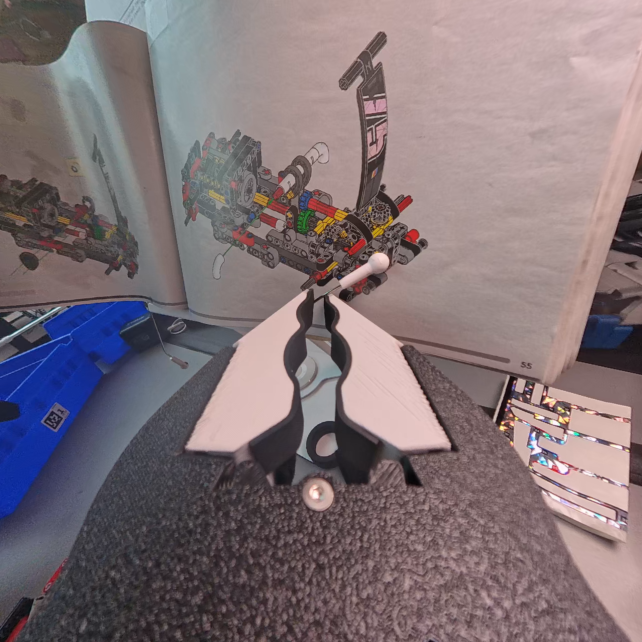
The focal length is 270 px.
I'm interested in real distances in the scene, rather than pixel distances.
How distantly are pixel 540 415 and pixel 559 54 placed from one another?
9.44 inches

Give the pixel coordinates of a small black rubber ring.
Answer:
[323, 444]

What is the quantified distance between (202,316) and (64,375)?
1.483 feet

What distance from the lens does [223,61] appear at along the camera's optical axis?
14.9 cm

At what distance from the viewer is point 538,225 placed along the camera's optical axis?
10.3 centimetres

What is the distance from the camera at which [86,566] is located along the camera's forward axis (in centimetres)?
4.6

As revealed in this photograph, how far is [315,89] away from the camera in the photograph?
0.425 feet

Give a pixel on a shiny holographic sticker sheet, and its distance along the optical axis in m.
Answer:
(569, 451), 0.201 m

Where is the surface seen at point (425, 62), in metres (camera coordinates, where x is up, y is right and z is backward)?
(0.103, 0.042, -0.107)

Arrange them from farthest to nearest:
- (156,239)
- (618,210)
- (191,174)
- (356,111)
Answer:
1. (156,239)
2. (191,174)
3. (356,111)
4. (618,210)

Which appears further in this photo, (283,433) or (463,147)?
(463,147)

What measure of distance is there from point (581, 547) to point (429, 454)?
0.682ft

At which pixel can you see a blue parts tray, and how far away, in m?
(69, 364), 0.491 m

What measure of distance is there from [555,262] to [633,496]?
192 mm

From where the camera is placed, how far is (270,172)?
6.02 inches

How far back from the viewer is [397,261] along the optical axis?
13.2 cm

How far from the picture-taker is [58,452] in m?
0.413

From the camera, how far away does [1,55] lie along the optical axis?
3124 mm

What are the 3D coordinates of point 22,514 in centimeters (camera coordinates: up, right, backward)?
(-24.6, -37.8, -34.2)
